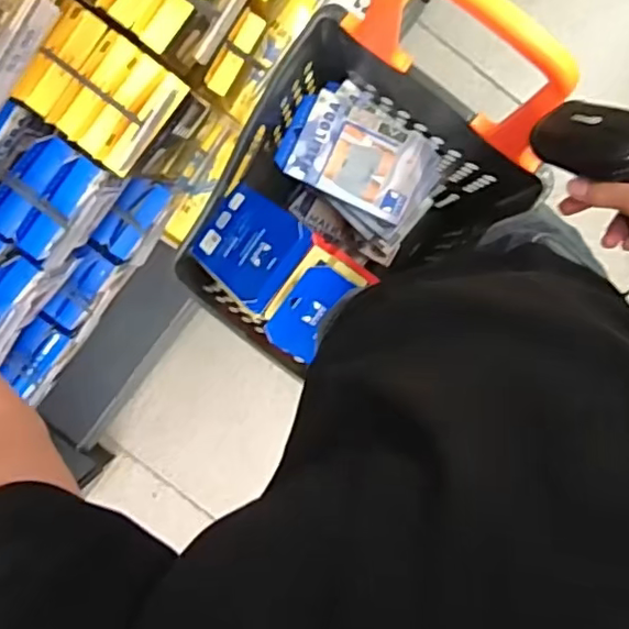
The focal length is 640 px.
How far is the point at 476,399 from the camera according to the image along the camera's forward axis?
323mm

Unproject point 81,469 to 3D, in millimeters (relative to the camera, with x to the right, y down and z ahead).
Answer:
(-508, 338, 1411)

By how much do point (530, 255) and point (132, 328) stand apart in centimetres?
93.7

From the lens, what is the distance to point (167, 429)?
1.532m

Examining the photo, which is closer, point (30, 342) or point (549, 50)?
point (549, 50)

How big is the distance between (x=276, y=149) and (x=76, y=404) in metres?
0.698

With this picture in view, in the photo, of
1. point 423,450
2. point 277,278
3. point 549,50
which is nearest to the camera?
point 423,450

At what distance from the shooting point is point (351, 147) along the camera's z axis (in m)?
0.955

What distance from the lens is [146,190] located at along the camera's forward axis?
104.9cm

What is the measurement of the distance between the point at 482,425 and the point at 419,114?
0.721 m

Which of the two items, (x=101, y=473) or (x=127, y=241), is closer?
(x=127, y=241)

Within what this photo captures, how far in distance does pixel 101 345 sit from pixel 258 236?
0.566 metres

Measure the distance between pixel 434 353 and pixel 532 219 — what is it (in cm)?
42.6

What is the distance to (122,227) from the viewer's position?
1.022 metres

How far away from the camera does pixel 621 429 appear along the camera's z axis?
287 mm

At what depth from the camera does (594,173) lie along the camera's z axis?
1.576 ft

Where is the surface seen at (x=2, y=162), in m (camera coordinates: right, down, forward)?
(-0.390, -0.191, 0.808)

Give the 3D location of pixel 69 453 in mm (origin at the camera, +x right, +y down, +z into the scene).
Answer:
(-523, 298, 1382)

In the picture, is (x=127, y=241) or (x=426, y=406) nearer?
(x=426, y=406)

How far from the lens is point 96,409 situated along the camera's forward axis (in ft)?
4.466

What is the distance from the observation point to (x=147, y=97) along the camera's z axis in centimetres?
74.5

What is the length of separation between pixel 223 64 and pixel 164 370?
0.756 m

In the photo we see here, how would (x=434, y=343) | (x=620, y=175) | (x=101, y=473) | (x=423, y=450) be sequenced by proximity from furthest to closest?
(x=101, y=473) > (x=620, y=175) > (x=434, y=343) > (x=423, y=450)
